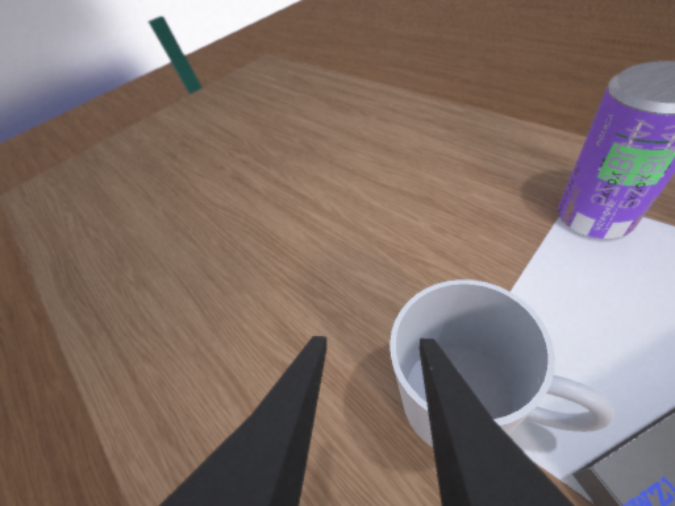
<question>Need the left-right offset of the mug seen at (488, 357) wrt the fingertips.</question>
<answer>Right: 8.7 cm</answer>
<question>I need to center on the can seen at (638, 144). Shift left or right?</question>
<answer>Right</answer>
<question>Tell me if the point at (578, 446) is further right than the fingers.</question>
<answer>Yes</answer>
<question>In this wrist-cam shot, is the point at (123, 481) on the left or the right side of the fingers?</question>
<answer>Left</answer>
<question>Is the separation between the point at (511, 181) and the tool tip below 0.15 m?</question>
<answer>No</answer>
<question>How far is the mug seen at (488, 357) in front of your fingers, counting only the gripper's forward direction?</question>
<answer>10.4 cm</answer>
